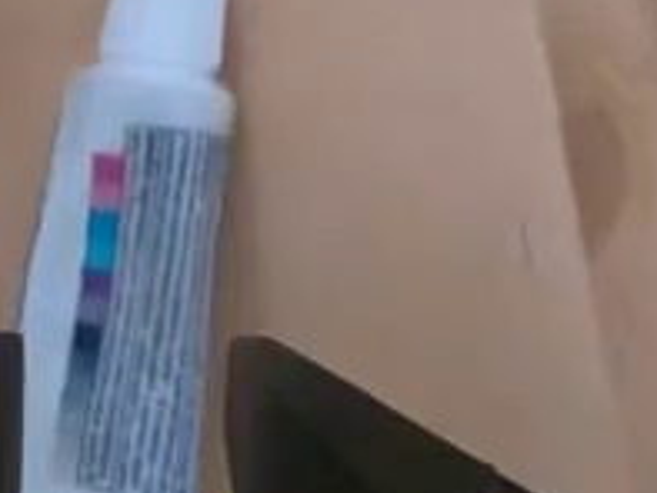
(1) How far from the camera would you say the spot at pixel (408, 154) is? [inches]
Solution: 6.2
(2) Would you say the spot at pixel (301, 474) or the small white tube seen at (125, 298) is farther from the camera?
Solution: small white tube seen at (125, 298)
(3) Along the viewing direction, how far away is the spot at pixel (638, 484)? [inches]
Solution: 6.1
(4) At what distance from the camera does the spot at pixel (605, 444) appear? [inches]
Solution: 6.1
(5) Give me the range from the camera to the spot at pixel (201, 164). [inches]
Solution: 5.7
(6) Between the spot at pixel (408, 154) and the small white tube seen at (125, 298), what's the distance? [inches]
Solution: 1.8
